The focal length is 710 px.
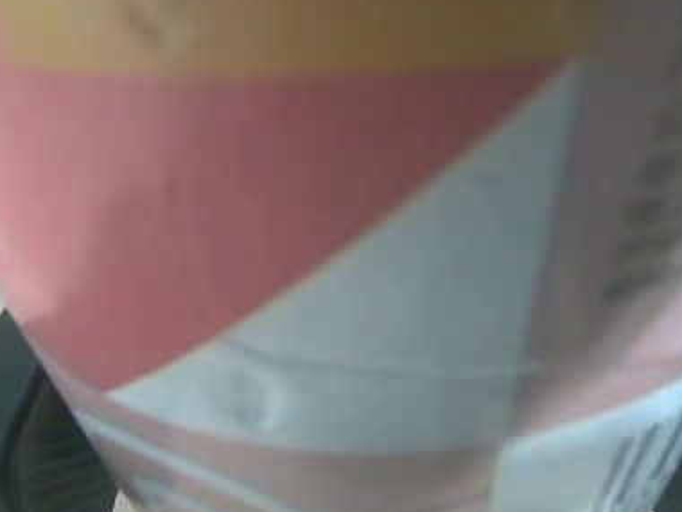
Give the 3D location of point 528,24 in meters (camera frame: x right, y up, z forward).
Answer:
(0.010, 0.012, 0.038)

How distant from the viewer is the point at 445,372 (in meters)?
0.05

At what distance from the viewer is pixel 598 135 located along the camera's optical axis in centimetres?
4.3

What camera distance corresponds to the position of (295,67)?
3.8cm

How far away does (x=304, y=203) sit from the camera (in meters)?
0.04

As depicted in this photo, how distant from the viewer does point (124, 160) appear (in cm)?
4.4

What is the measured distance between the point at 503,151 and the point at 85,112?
0.03 meters

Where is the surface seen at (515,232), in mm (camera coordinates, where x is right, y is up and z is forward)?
(11, 2, 46)

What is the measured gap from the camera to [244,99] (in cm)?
4.0

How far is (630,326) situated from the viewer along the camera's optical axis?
2.15 inches

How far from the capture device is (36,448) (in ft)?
0.20

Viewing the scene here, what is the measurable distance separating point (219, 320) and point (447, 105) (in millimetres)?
22

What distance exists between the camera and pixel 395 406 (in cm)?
5.4

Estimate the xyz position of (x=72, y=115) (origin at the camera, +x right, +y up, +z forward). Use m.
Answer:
(-0.017, 0.009, 0.043)
